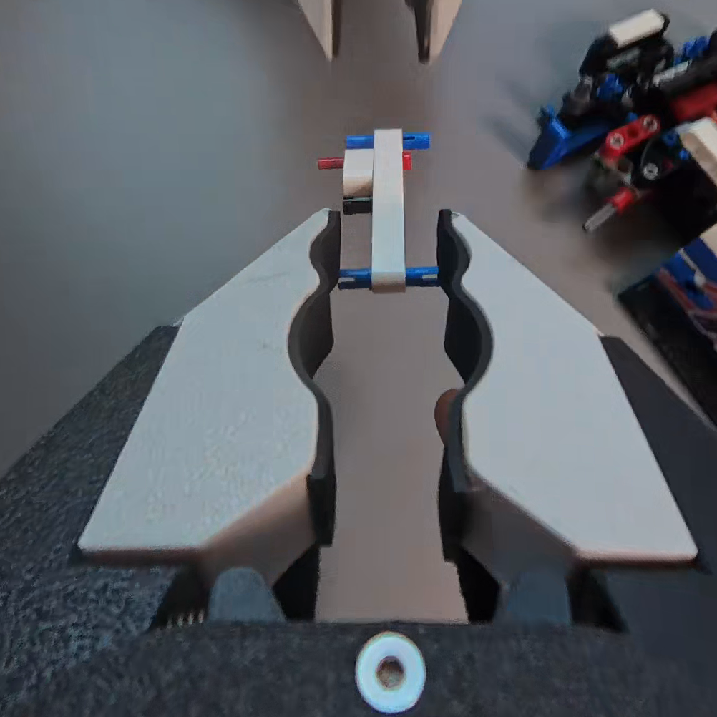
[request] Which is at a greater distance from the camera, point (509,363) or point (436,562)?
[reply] I'd go with point (436,562).
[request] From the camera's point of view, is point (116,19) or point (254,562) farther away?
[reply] Point (116,19) is more distant.
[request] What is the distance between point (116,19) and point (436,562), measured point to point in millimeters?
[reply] ~241 mm
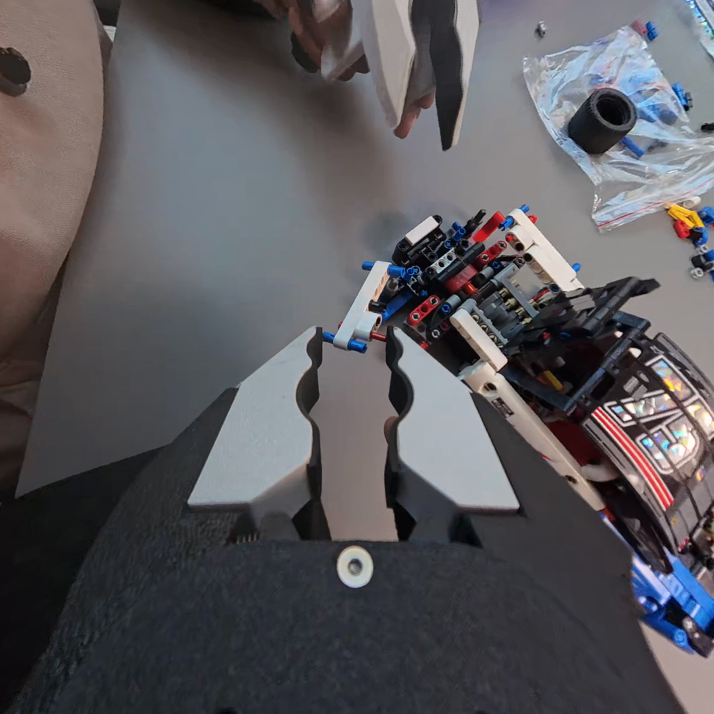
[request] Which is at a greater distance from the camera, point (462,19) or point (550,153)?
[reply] I'd go with point (550,153).
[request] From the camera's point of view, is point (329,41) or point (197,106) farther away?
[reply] Point (197,106) is more distant.
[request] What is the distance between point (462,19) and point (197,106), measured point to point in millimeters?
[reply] ~183 mm
